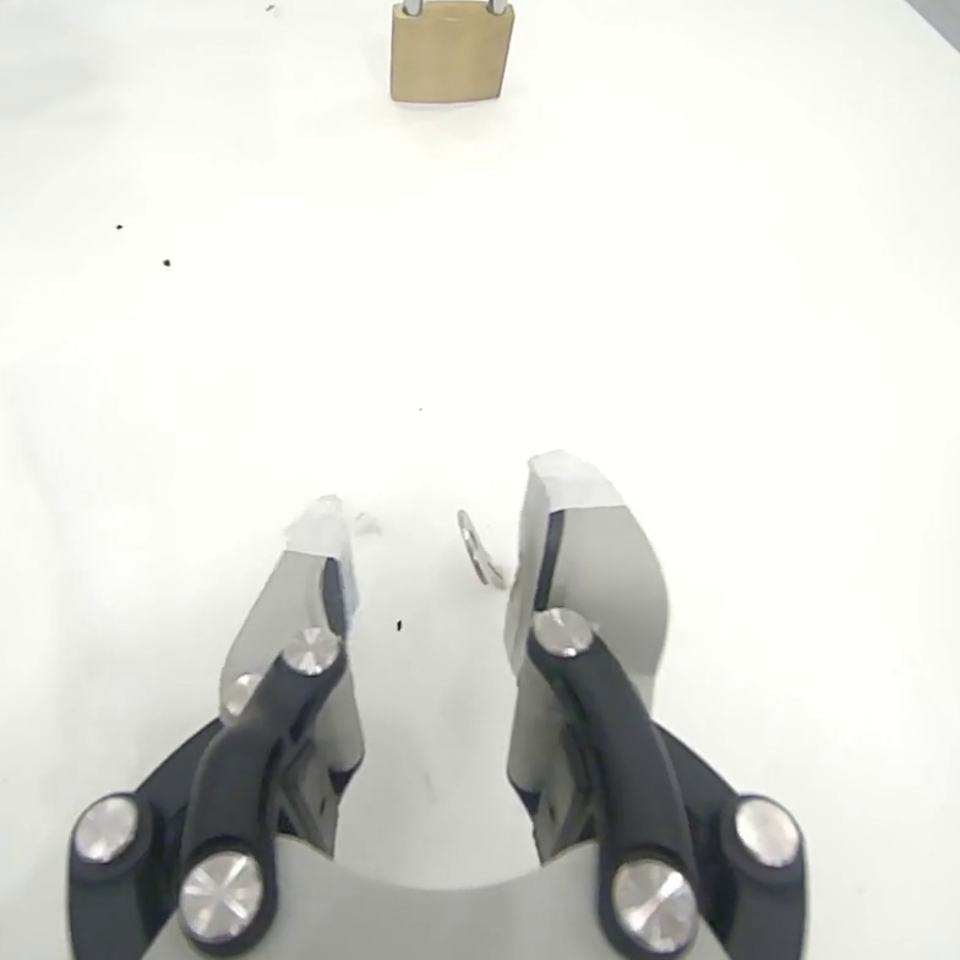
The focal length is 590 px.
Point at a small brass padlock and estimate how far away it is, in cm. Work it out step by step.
Position in the image: (446, 47)
Endpoints: (401, 4), (507, 4)
Size in the image = 507 - 401 = 106 px
Real size ≈ 3.9 cm
Depth = focal length · real size / size in the image = 590 · 3.9 / 106 = 21.7 cm
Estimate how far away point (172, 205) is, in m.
0.207
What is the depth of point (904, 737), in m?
0.157
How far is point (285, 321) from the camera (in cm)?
19.1
